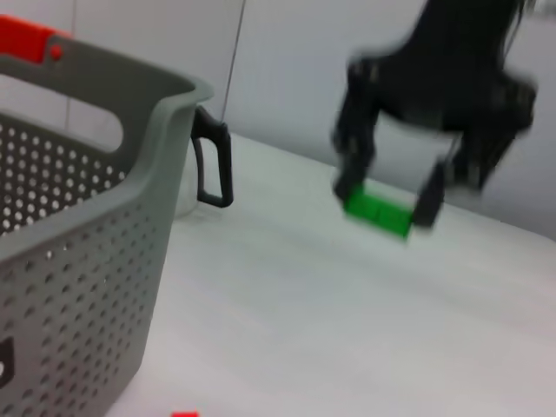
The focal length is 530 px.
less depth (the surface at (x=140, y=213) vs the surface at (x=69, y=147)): The surface at (x=140, y=213)
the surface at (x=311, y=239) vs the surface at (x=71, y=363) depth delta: 363 mm
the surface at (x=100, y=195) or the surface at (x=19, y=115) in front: The surface at (x=100, y=195)
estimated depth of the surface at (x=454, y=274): 614 mm
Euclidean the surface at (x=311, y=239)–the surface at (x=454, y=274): 170 mm
